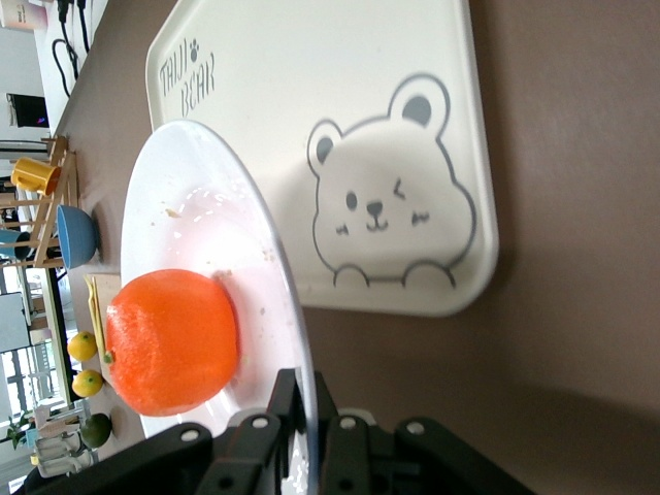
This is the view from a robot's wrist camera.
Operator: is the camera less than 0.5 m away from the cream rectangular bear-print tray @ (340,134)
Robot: Yes.
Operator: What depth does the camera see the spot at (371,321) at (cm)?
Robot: Roughly 23.4 cm.
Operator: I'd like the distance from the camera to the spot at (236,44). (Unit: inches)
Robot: Roughly 12.0 in.
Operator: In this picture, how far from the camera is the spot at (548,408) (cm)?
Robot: Roughly 16.2 cm.
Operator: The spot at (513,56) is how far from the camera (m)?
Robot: Roughly 0.155 m.
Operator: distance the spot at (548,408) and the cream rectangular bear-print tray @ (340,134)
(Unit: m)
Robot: Roughly 0.170 m.
